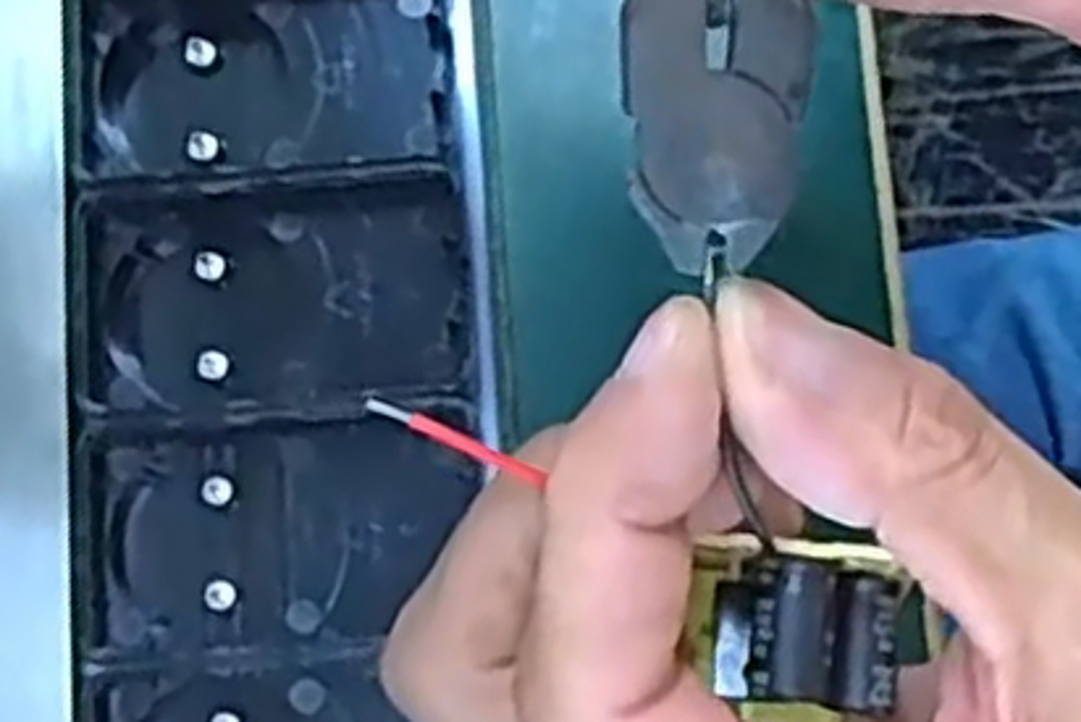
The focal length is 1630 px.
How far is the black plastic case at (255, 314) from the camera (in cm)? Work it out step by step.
Opposite edges: (85, 319), (472, 286)
Real span ≈ 7.2 cm
Apparent span = sqrt((472 - 85)^2 + (319 - 286)^2) = 388 px
Depth = focal length * real span / apparent span = 1630 * 7.2 / 388 = 30.2 cm
